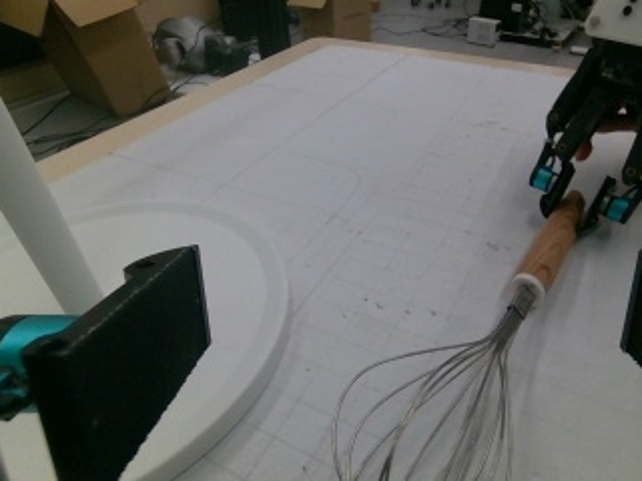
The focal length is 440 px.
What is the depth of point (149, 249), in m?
0.265
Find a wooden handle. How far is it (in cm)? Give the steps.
Position in the image: (540, 265)
Endpoints: (542, 230), (570, 245)
Size in the image = √((570 − 542)² + (245 − 230)²) = 32 px
Real size ≈ 1.8 cm
Distance from the camera = focal length × real size ÷ size in the image = 440 × 1.8 ÷ 32 = 24.8 cm
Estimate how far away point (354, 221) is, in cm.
30.8
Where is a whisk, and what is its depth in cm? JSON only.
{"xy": [444, 439], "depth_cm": 18.3}
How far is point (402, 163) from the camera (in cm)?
37.6
